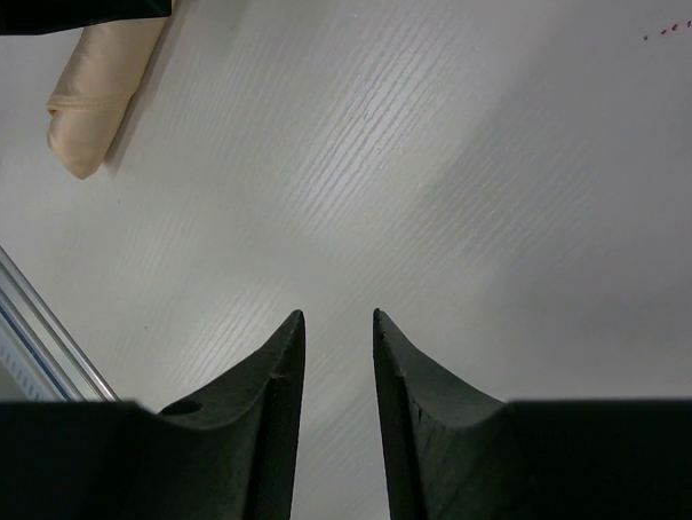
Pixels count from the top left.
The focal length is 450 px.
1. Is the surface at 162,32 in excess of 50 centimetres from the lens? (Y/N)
N
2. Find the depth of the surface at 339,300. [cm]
The depth is 25.1 centimetres.
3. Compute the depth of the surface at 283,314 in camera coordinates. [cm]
Somewhere near 27.4 centimetres.
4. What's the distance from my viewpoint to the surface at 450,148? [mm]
202 millimetres from the camera.
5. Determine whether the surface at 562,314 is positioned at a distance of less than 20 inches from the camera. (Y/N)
Y
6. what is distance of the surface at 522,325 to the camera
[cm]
The camera is 20.6 centimetres from the surface at 522,325.
